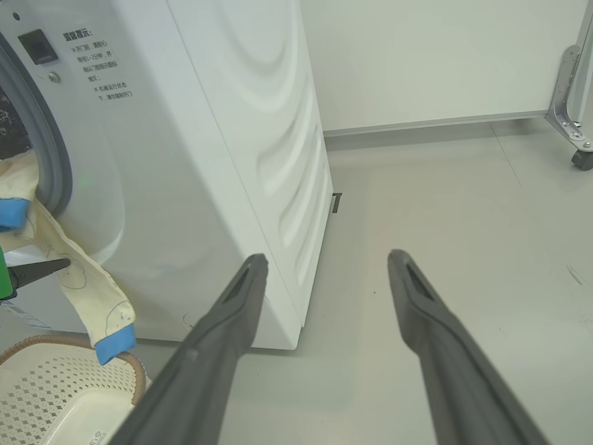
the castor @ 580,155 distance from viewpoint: 60cm
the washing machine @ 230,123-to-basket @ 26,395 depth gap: 18cm
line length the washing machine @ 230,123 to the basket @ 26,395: 53cm
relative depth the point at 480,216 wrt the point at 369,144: -30cm
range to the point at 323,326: 52cm
